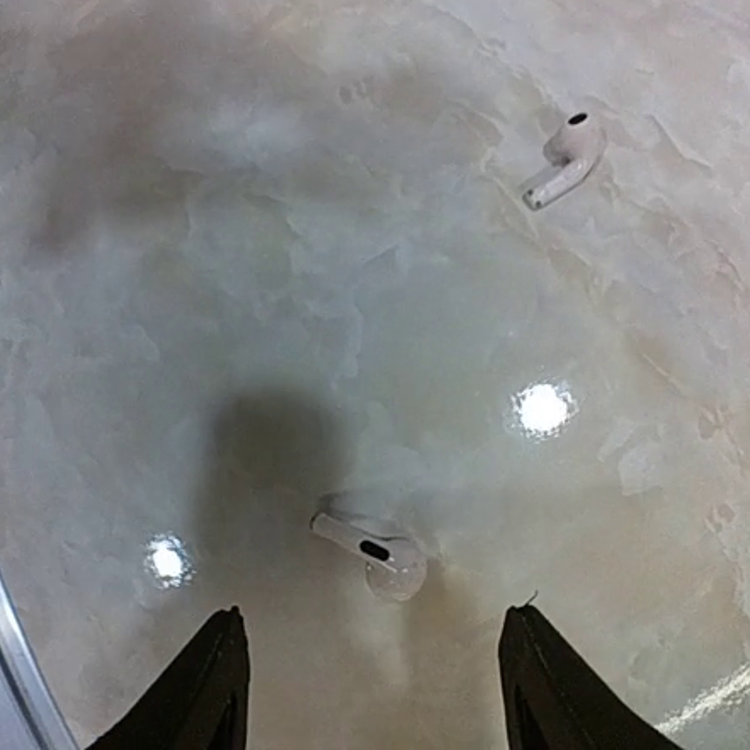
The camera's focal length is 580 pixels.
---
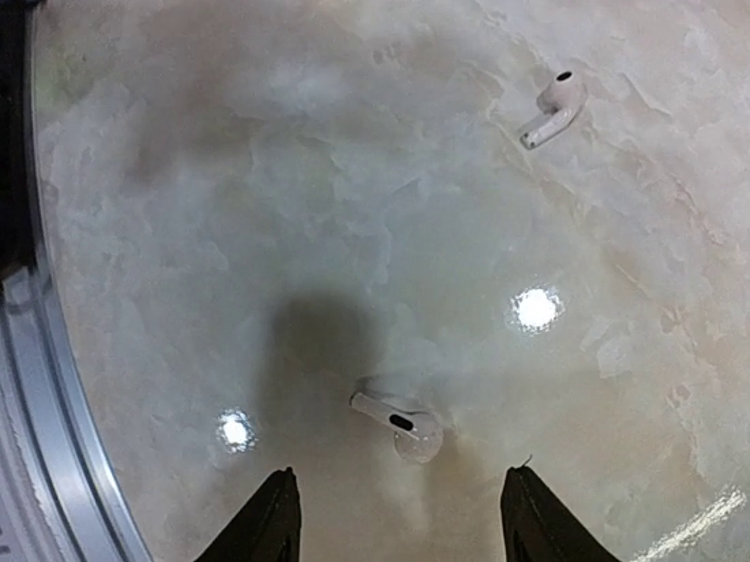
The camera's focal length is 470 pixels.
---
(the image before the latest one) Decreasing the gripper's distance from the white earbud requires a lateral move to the right.
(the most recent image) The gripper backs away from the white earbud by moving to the left.
